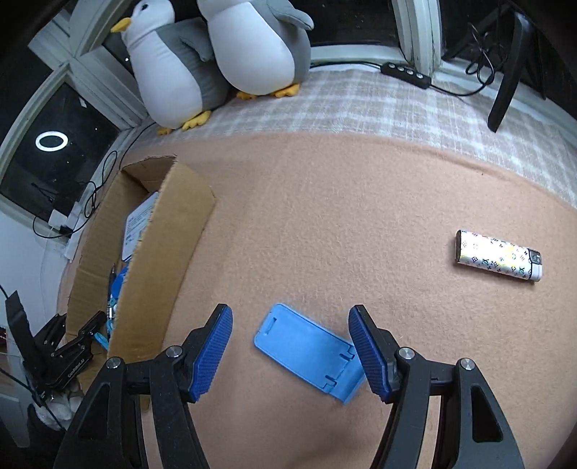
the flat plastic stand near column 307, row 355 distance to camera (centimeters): 13.0
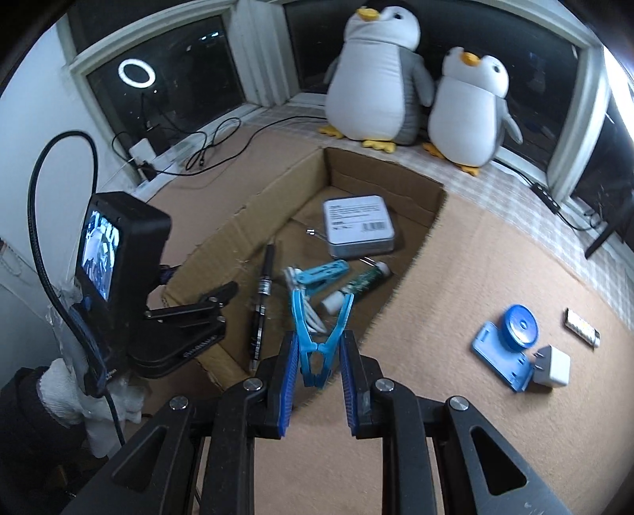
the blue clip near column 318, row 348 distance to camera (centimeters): 11.6
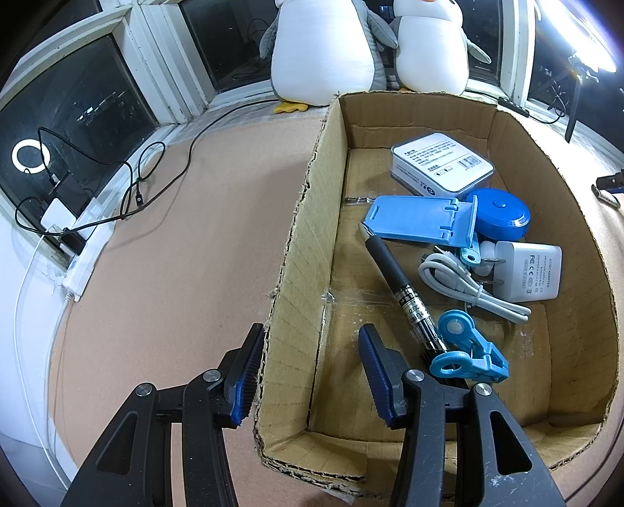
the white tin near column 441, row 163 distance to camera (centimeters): 14.8
